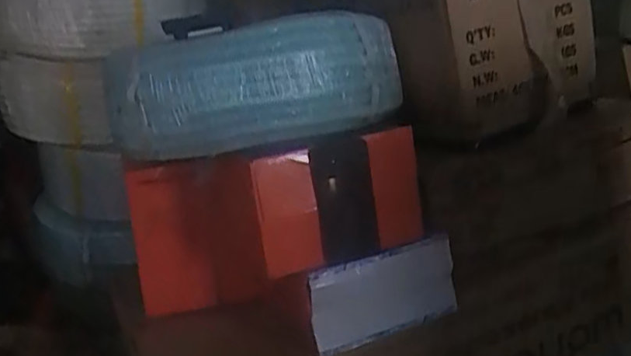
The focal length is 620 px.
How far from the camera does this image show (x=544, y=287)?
3.397 feet

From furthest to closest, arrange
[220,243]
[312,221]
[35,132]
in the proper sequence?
1. [35,132]
2. [220,243]
3. [312,221]

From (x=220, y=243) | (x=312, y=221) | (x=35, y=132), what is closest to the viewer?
(x=312, y=221)

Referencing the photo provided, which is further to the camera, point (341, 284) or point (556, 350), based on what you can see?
point (556, 350)

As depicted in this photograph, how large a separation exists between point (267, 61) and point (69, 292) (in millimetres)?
853

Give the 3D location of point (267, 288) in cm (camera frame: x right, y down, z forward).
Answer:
(-7.4, 16.9, 94.8)

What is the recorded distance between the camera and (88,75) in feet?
4.054

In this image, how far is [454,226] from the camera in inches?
43.16

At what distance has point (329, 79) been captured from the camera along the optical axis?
900mm

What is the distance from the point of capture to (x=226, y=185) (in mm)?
955

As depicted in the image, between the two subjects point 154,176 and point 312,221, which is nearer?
point 312,221

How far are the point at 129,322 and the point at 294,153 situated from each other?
53.3 cm

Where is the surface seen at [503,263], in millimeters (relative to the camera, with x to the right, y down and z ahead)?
(296, 134, 982)

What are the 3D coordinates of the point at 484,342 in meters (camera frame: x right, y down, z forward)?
(0.278, 0.270, 1.020)

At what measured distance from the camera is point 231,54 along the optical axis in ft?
3.040

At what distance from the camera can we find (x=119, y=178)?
125.6cm

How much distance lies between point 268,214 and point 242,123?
5.35 inches

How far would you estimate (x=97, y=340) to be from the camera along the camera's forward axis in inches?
49.94

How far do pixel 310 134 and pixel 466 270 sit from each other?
12.91 inches

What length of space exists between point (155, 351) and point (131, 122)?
43.4 centimetres

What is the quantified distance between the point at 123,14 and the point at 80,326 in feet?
2.152

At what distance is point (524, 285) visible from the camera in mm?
1011

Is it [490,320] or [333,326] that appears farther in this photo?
[490,320]
